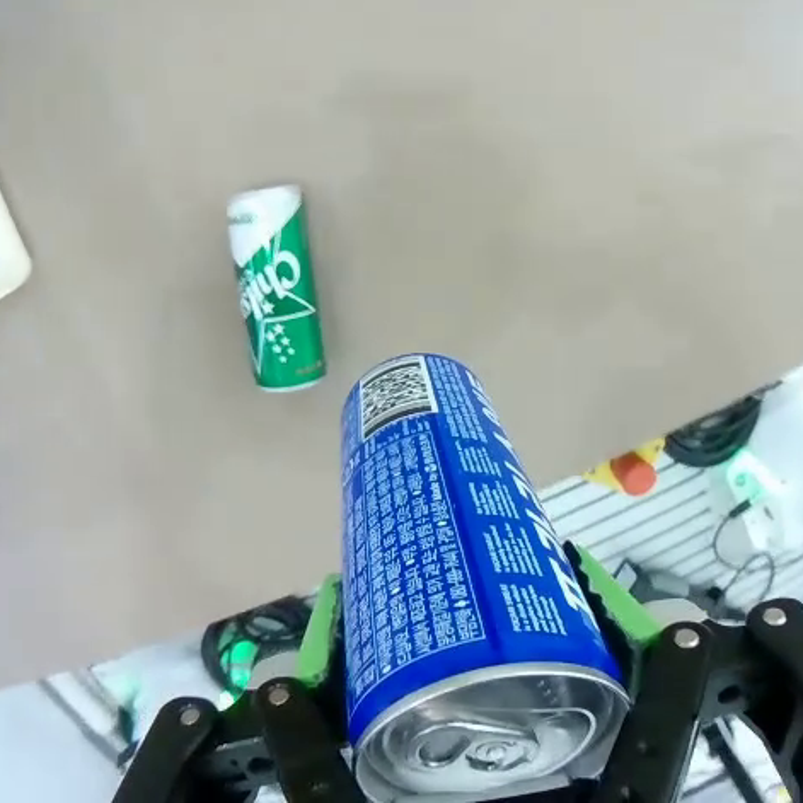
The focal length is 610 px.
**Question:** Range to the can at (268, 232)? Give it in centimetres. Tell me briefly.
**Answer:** The estimated depth of the can at (268, 232) from the camera is 36.8cm.

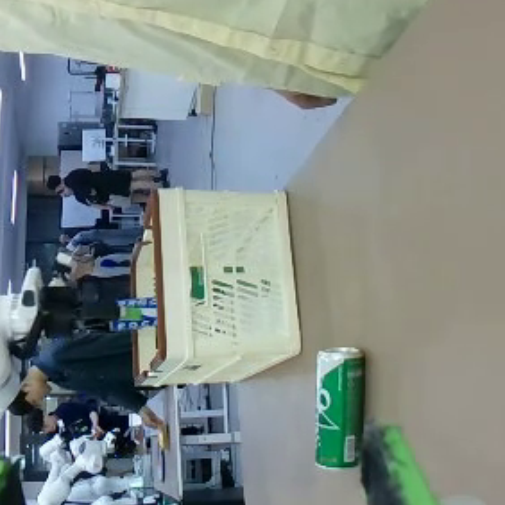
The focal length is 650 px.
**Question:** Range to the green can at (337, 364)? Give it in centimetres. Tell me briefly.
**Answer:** The estimated depth of the green can at (337, 364) from the camera is 65.6cm.

